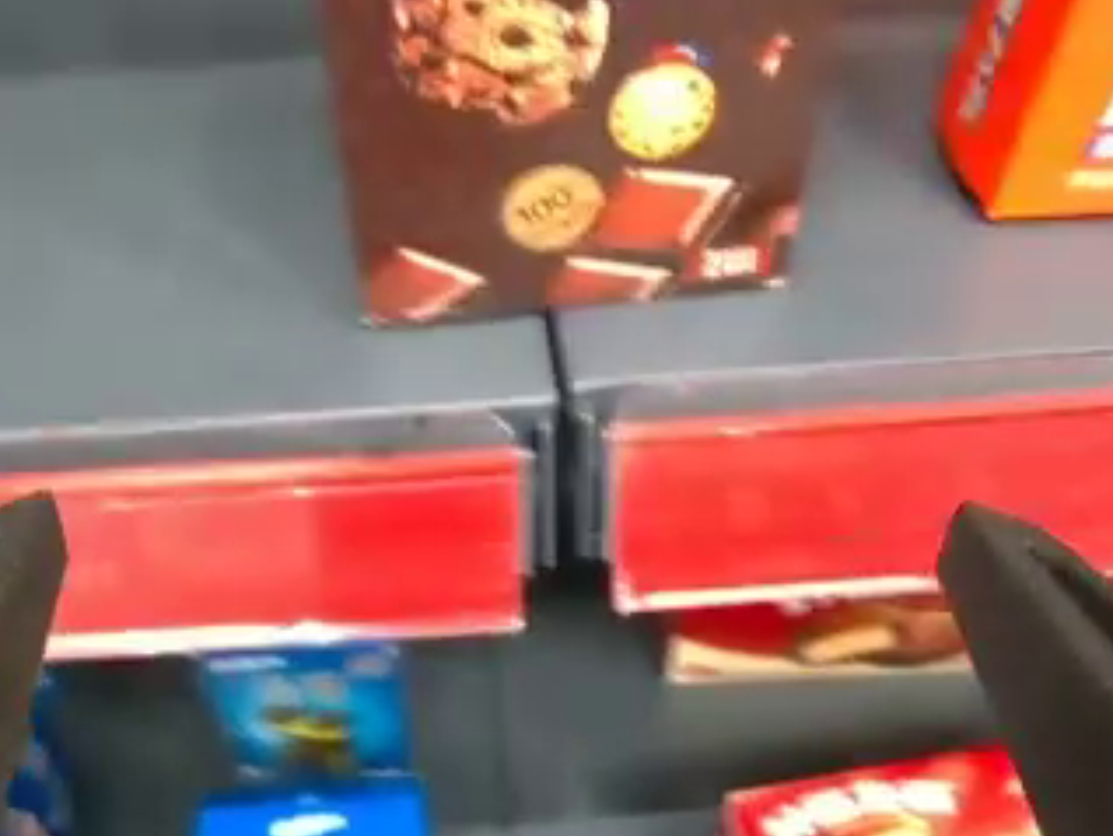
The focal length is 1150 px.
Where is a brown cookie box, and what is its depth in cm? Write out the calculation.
Position in the image: (579, 78)
Opposite edges: (341, 132), (810, 132)
Size in pixels = 810 - 341 = 469 px
Real size ~ 8.4 cm
Depth = focal length * real size / size in pixels = 1150 * 8.4 / 469 = 20.6 cm
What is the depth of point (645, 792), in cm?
56.1
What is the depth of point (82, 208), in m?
0.269
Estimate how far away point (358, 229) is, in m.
0.216
